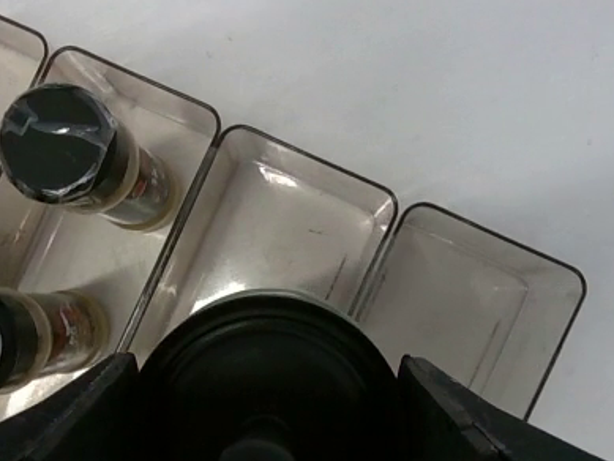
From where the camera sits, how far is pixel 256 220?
1.007ft

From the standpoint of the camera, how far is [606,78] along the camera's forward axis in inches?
12.45

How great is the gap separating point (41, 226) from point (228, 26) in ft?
0.45

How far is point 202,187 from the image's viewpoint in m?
0.25

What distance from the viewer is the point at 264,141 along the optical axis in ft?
0.86

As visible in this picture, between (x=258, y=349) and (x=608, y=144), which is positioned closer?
(x=258, y=349)

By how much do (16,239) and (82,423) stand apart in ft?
0.76

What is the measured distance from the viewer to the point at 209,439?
0.394 feet

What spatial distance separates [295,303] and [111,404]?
42mm

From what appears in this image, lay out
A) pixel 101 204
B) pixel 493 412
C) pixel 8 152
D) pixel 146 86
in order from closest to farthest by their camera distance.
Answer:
pixel 493 412 → pixel 8 152 → pixel 101 204 → pixel 146 86

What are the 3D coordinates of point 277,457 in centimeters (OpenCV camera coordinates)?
(-0.5, 3.7, 9.9)

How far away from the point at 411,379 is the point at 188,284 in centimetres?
19.0

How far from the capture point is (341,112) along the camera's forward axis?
1.029 ft

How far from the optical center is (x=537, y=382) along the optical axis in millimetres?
245

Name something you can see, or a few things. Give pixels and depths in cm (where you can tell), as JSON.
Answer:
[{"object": "black-capped jar", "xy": [272, 365], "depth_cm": 12.0}, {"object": "black-capped bottle", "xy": [269, 458], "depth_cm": 9.9}, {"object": "clear tray", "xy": [311, 166]}]

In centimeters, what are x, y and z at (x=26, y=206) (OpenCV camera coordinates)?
(-14.1, -1.2, 30.5)

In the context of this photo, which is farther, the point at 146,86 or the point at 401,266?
the point at 401,266

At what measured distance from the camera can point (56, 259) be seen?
0.998ft
